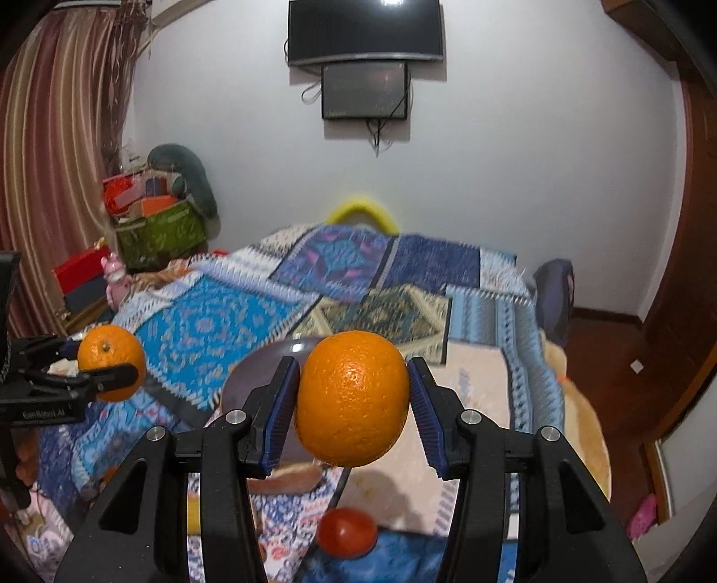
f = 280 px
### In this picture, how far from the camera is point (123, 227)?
116.0 centimetres

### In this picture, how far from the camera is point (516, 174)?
105.8 centimetres

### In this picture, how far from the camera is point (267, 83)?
106.8 centimetres

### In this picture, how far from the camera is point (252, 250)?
59.3 centimetres

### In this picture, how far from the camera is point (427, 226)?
131.8 centimetres

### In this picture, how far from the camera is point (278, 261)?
57.8 centimetres

